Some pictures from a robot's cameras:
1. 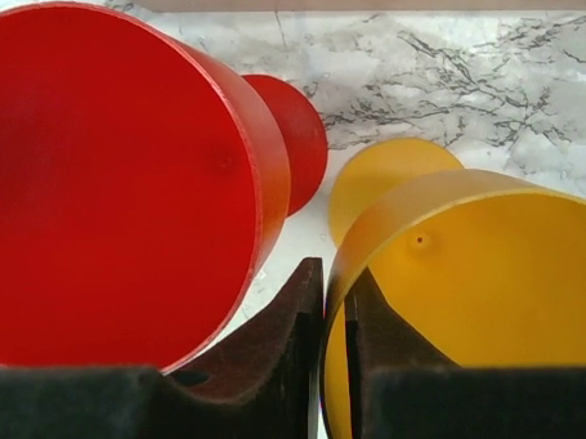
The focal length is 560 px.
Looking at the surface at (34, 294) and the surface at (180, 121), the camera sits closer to the surface at (34, 294).
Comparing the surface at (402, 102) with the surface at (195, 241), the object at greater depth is the surface at (402, 102).
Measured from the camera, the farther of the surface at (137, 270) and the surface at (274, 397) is the surface at (137, 270).
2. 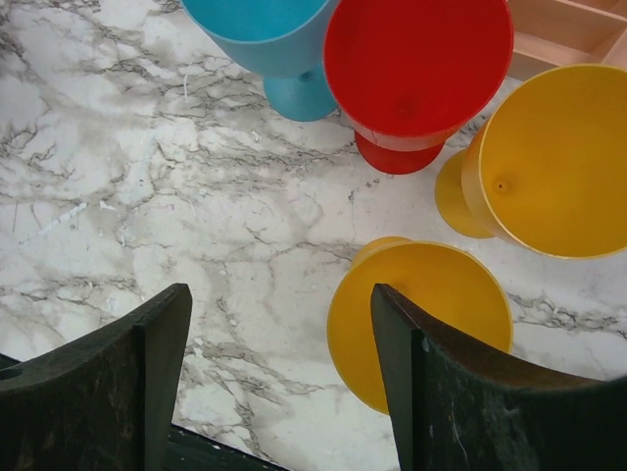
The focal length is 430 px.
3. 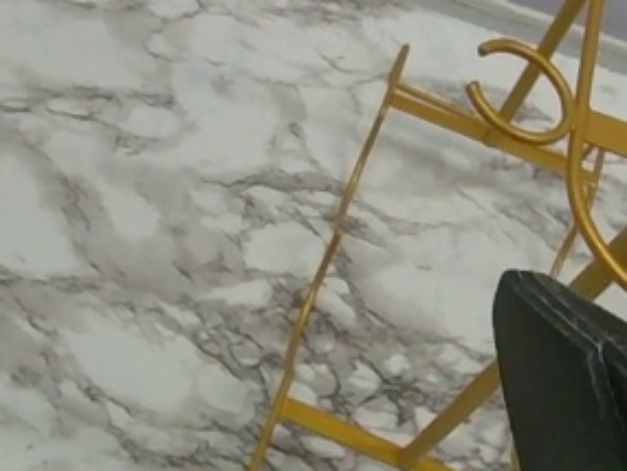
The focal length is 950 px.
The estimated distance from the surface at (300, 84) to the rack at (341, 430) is 27 cm.
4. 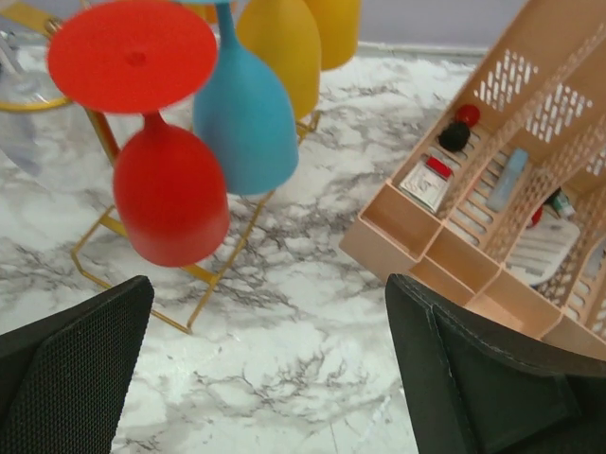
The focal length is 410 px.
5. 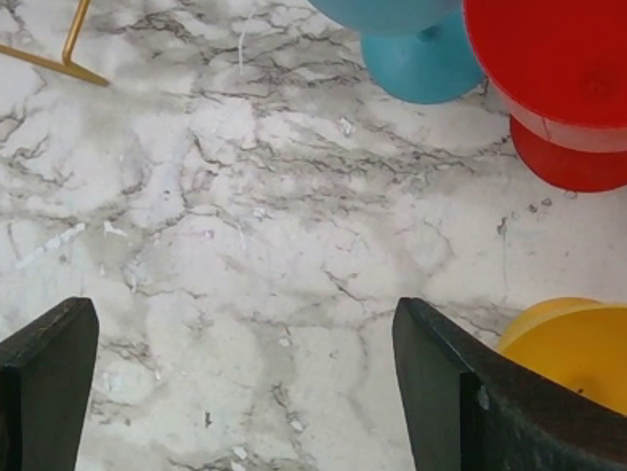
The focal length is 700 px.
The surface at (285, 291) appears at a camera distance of 39 cm.
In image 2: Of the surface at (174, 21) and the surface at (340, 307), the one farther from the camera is the surface at (174, 21).
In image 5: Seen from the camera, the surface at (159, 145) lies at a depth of 42 cm.
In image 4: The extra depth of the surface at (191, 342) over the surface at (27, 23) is 27 cm.
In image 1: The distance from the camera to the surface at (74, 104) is 16 cm.
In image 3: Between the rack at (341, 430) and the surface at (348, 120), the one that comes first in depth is the rack at (341, 430).
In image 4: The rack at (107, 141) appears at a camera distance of 27 cm.
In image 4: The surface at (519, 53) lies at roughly 57 cm from the camera.
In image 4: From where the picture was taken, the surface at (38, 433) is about 8 cm away.
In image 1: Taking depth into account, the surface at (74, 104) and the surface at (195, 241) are 6 cm apart.
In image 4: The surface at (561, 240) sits 57 cm from the camera.
